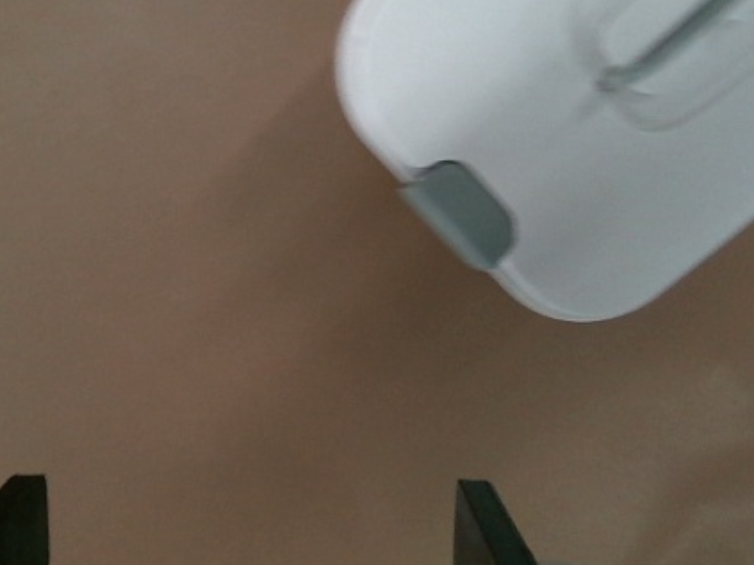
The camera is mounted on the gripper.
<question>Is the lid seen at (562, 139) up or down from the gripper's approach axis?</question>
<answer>up</answer>
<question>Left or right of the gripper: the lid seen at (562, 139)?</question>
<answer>right</answer>
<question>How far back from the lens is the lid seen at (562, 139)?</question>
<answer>approximately 35.7 centimeters</answer>
